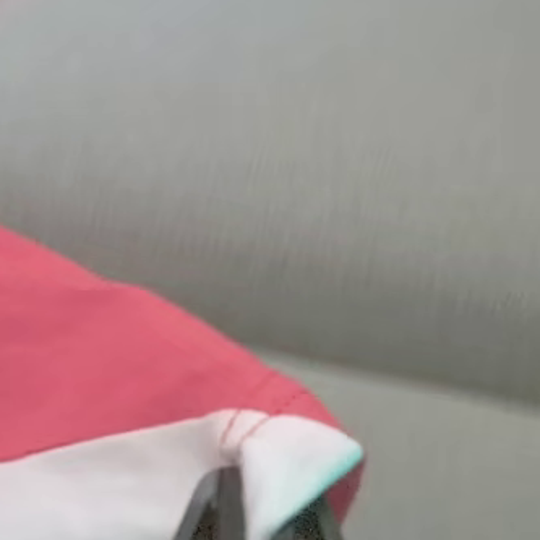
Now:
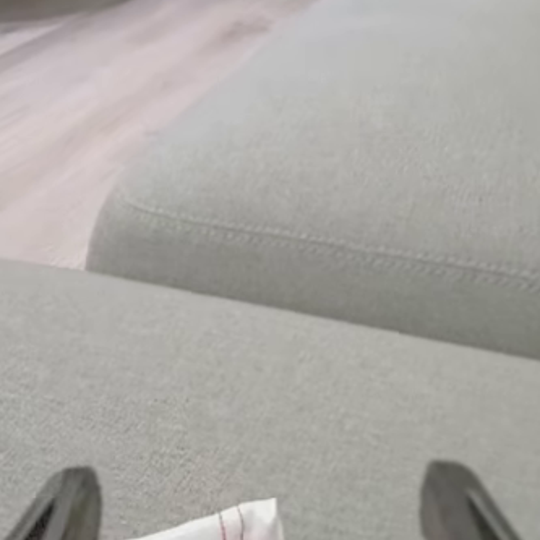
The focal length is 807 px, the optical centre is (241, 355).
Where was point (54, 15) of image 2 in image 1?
out of view
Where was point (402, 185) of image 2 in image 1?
[204, 156]
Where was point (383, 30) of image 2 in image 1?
out of view
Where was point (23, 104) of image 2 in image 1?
out of view
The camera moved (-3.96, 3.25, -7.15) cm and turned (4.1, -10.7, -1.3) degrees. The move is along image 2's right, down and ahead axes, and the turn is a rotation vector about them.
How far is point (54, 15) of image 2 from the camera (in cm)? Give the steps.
In image 1: out of view, so can't triangulate
Depth by eye ≈ 203.3 cm
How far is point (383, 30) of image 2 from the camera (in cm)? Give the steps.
In image 1: out of view, so can't triangulate
Depth by eye ≈ 75.5 cm
